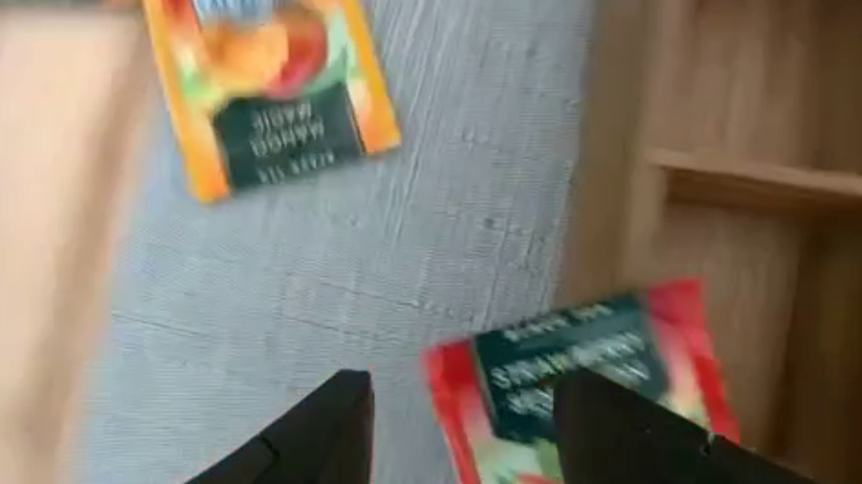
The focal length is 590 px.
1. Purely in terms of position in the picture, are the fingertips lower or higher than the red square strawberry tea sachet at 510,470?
In the picture, the fingertips appear higher than the red square strawberry tea sachet at 510,470.
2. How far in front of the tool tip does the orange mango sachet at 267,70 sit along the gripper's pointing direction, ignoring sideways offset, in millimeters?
About 95 millimeters, forward only.
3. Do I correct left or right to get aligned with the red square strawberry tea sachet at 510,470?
right
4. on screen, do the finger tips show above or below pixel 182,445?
In the image, the finger tips are above pixel 182,445.
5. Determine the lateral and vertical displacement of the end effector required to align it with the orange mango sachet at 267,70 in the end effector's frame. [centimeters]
Go 5.4 centimeters left and 5.3 centimeters up.
